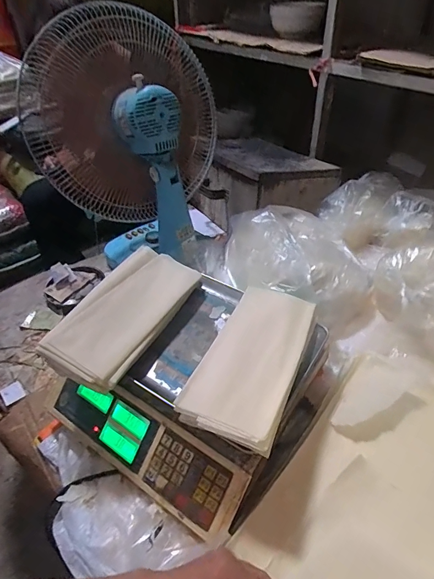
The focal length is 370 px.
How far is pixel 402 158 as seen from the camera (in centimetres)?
125.6

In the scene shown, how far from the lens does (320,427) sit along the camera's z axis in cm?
51.7

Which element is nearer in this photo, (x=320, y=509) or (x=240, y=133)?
(x=320, y=509)

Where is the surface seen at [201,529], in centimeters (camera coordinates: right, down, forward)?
(-1.8, 28.9, 44.2)

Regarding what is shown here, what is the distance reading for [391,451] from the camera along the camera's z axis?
50.2cm

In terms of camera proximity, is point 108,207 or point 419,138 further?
point 419,138

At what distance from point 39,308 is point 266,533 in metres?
0.641

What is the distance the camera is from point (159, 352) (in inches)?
21.51

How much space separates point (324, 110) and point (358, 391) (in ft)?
2.494

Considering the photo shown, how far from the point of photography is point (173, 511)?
45.9 centimetres

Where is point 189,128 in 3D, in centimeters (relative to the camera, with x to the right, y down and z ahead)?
(-6.3, -36.2, 82.5)

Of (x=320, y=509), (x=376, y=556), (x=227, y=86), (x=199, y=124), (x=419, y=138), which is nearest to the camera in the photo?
(x=376, y=556)

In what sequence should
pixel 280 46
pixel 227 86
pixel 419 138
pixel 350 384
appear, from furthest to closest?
pixel 227 86
pixel 419 138
pixel 280 46
pixel 350 384

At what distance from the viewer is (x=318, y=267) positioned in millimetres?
680

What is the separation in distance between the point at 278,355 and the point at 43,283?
0.658m

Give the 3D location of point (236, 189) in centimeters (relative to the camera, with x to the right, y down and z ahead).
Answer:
(5.1, -25.9, 94.7)

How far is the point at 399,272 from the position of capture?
2.154 feet

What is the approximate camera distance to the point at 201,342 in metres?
0.563

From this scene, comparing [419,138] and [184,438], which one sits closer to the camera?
[184,438]

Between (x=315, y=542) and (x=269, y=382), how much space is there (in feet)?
0.607

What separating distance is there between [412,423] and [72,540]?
1.602 ft

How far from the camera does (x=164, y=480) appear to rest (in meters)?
0.472

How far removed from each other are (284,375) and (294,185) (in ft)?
1.806
